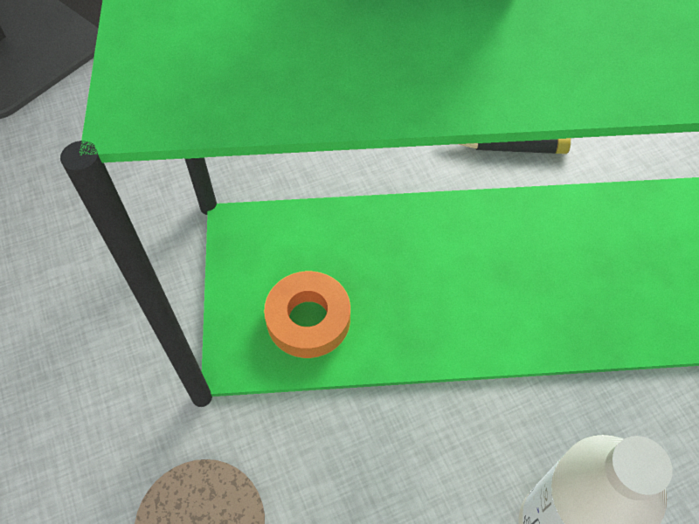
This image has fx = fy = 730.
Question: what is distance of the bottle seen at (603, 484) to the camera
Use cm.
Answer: 38.8 cm

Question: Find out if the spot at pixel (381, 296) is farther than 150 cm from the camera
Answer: No

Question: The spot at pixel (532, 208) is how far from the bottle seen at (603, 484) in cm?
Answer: 30.4 cm

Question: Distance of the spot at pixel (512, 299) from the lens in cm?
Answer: 59.6 cm

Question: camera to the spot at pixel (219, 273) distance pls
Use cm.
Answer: 60.8 cm

